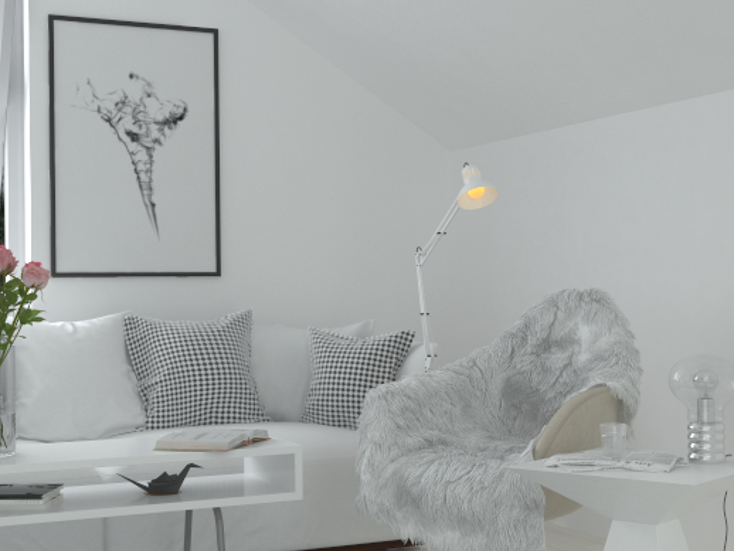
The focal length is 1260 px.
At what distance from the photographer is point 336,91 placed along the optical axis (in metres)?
5.70

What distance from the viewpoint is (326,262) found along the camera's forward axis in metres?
5.66

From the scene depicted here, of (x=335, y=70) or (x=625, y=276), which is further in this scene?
(x=335, y=70)

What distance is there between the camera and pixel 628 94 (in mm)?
4562

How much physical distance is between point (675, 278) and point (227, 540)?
1817mm

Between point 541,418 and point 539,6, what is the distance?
142 centimetres

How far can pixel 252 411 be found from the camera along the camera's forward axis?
4862 millimetres

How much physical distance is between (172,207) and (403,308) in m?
1.18

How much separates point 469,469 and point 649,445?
1313 mm

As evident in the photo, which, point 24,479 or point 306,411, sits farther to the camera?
point 306,411

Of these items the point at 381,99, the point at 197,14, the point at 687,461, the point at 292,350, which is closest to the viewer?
the point at 687,461

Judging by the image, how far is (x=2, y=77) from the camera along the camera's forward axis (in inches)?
203

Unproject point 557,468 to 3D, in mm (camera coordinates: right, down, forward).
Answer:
(472, 477, 3102)

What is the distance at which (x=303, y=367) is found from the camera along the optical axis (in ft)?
16.4

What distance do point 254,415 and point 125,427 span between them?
19.9 inches

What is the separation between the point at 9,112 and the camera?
522 centimetres

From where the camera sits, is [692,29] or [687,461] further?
[692,29]

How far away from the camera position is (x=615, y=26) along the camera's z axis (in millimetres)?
4182

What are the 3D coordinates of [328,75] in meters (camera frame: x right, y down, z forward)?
(-0.18, -0.90, 5.68)

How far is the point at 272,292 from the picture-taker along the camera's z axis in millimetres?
5546

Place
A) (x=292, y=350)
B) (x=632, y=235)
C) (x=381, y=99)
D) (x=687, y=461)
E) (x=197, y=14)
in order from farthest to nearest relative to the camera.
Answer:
(x=381, y=99) → (x=197, y=14) → (x=292, y=350) → (x=632, y=235) → (x=687, y=461)

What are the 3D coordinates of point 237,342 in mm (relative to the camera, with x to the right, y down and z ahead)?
(-509, 262, 4947)

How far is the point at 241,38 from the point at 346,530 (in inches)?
88.3
